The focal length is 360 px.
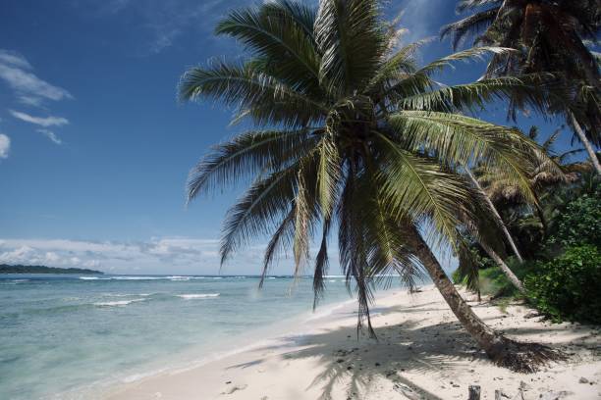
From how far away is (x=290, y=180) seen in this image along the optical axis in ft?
21.7

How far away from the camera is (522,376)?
4867 millimetres

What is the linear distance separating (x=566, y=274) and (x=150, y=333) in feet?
42.0

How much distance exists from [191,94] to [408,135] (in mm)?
3720

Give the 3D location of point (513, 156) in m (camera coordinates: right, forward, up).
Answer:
(2.88, 4.81, 0.59)

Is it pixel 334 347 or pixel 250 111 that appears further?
pixel 334 347

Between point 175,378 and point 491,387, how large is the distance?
19.7ft

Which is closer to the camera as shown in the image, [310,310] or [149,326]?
[149,326]

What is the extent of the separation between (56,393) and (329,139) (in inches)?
285

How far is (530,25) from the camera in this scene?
943cm

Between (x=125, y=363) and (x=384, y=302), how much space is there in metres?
15.0

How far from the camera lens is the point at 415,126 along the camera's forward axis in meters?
5.34

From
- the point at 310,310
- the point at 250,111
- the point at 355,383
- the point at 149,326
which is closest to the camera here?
the point at 355,383

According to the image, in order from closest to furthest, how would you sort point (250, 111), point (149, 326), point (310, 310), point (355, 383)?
1. point (355, 383)
2. point (250, 111)
3. point (149, 326)
4. point (310, 310)

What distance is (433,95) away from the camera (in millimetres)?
5703

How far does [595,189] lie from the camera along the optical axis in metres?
11.8

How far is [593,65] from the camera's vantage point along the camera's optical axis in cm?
931

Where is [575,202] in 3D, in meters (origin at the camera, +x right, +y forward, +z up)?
(8.64, 11.15, -0.08)

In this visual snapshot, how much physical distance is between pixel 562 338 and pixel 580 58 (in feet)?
23.2

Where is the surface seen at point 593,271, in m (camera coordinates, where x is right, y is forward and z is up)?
(5.14, 6.23, -1.25)

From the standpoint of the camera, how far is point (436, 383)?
5.03m

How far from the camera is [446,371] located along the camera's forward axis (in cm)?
544
